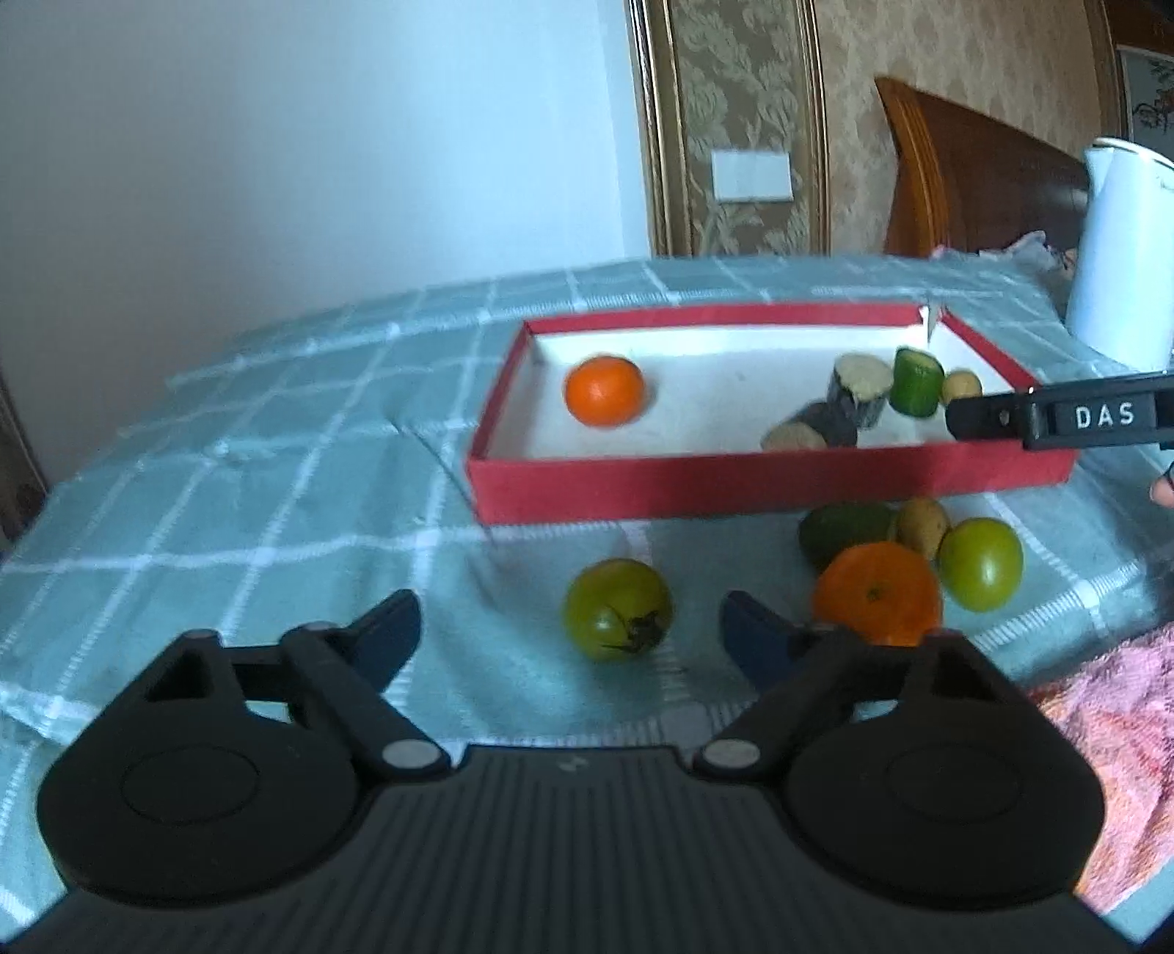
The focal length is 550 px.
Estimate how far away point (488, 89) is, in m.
0.734
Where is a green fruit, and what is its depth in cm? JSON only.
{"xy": [981, 563], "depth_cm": 14.9}
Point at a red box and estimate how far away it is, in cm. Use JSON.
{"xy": [734, 481], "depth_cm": 21.5}
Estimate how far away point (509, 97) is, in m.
0.749
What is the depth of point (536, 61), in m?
0.728
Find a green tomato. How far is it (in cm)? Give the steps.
Pixel: (618, 609)
Opposite edges: (563, 624), (670, 592)
Size in pixels = √((670 - 563)² + (624 - 592)²) = 112 px
True size ≈ 3.5 cm
Depth = focal length · true size / size in pixels = 550 · 3.5 / 112 = 17.2 cm
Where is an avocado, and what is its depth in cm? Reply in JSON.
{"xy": [844, 529], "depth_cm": 18.2}
